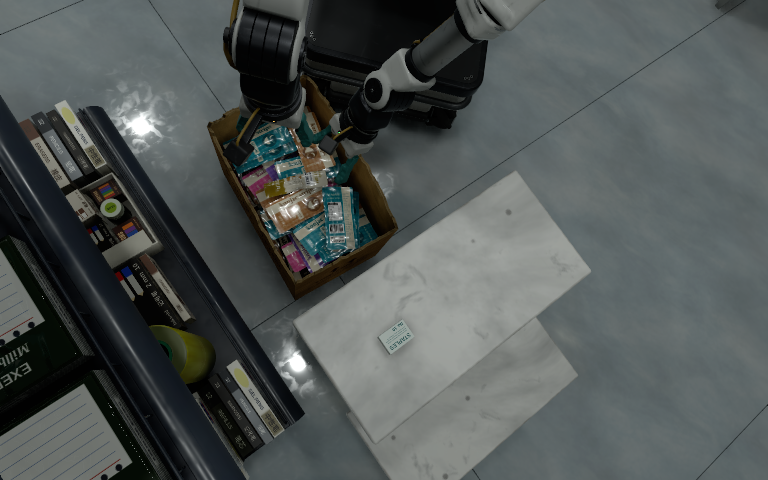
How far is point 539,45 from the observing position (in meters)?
1.442

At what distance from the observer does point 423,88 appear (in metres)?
0.747

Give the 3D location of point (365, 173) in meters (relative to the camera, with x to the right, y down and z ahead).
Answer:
(-0.036, -0.131, 0.996)

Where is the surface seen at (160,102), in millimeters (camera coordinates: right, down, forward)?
(-533, -328, 1209)

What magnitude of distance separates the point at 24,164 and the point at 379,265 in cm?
43.5

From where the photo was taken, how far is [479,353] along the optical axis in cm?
68.9

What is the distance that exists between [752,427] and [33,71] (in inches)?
76.62

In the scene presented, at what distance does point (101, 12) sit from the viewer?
1236 millimetres

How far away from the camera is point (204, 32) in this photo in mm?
1271

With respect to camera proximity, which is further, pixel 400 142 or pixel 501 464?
pixel 400 142

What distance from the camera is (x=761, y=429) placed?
4.211 ft

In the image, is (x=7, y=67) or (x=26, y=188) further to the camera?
(x=7, y=67)

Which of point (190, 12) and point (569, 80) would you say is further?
point (569, 80)

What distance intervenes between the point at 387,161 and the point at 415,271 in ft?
2.050

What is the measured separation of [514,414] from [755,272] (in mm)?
934

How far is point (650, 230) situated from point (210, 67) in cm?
121.8

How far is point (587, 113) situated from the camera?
1417mm

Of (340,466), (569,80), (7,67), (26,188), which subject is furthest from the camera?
(569,80)

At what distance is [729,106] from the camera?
1.512 meters

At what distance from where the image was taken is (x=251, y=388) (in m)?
0.923

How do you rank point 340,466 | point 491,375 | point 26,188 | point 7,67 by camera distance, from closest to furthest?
point 26,188, point 491,375, point 340,466, point 7,67

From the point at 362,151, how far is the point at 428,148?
473 mm

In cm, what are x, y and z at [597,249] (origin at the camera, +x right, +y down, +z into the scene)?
(55.6, 2.5, 132.2)
